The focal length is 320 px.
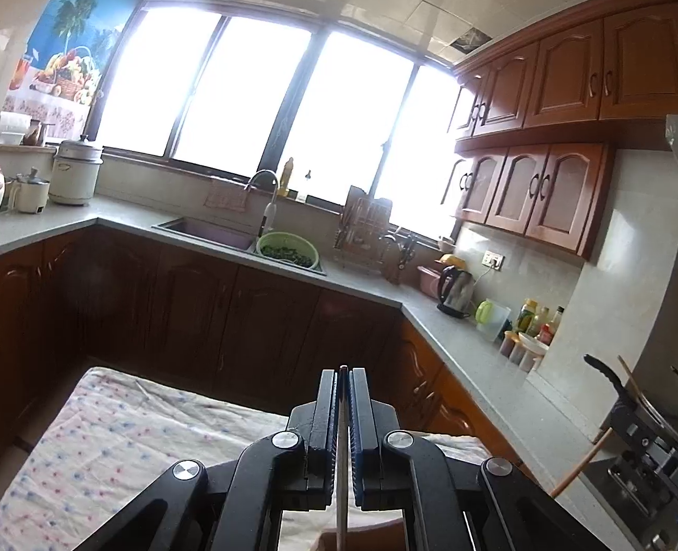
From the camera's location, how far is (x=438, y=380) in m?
0.96

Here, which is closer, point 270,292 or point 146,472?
point 146,472

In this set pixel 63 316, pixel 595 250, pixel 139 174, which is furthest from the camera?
pixel 139 174

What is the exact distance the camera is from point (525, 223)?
112.0 centimetres

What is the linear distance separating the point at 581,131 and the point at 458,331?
927 millimetres

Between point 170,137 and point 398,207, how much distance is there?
1557mm

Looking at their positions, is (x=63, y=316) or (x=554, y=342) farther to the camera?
(x=63, y=316)

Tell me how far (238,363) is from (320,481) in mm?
1434

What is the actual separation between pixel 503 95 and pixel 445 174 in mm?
721

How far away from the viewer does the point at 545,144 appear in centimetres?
106.2

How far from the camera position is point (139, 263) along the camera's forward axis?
118.6 cm

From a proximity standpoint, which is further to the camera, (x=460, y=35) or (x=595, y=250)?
(x=460, y=35)

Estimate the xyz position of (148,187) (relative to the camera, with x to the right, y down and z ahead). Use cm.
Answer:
(-113.2, -54.5, 163.6)

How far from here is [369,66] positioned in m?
1.81

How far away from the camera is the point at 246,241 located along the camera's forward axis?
5.334 ft

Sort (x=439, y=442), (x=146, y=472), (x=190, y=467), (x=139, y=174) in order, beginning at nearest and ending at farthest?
(x=190, y=467)
(x=146, y=472)
(x=439, y=442)
(x=139, y=174)

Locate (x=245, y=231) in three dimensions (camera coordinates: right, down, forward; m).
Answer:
(-0.524, -0.250, 1.743)

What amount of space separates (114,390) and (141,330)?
1.02 m

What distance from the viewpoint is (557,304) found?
1135mm

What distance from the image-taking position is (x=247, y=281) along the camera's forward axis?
127.9 centimetres

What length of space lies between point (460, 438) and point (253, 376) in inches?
41.35

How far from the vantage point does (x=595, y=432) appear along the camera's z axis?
0.60m

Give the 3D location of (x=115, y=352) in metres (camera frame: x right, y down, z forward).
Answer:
(-1.093, 0.359, 1.263)
